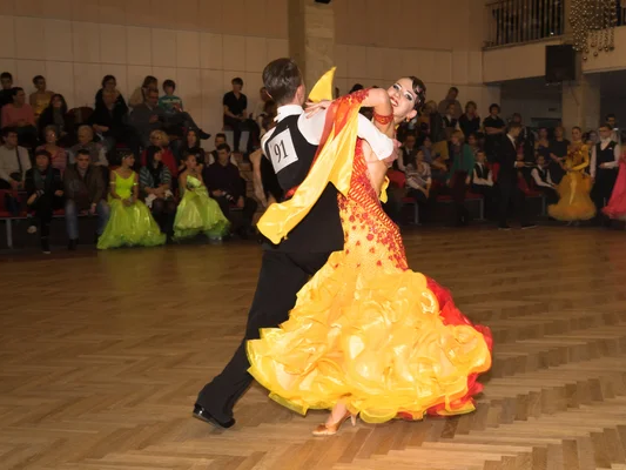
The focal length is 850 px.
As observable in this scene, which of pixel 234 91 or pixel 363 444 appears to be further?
pixel 234 91

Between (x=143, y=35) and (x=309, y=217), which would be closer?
(x=309, y=217)

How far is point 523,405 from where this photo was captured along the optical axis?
3328mm

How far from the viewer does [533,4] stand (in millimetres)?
15493

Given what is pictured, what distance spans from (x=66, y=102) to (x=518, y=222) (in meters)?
6.58

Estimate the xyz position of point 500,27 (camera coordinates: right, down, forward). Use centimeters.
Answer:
(356, -392, 1607)

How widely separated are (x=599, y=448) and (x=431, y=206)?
9.09 m

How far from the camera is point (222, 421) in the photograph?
9.90 feet

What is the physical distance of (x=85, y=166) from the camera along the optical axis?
9546 mm

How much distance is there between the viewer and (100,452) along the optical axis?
2.87 meters

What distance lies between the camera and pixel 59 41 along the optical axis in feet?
39.8

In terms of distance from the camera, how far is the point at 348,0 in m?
14.7

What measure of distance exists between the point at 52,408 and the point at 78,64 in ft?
31.8

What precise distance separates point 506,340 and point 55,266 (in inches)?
186

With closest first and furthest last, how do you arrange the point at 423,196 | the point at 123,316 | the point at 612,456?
the point at 612,456 → the point at 123,316 → the point at 423,196

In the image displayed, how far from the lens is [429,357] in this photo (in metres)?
2.94

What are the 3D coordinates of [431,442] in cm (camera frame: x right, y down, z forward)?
(41, 72, 293)

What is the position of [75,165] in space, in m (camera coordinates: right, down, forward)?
(-2.67, -0.79, 9.60)

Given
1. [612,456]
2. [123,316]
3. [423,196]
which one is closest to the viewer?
[612,456]

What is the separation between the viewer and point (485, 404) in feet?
11.0

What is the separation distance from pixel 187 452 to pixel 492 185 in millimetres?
9632

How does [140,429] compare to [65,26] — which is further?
[65,26]

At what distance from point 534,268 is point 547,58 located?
25.9 feet
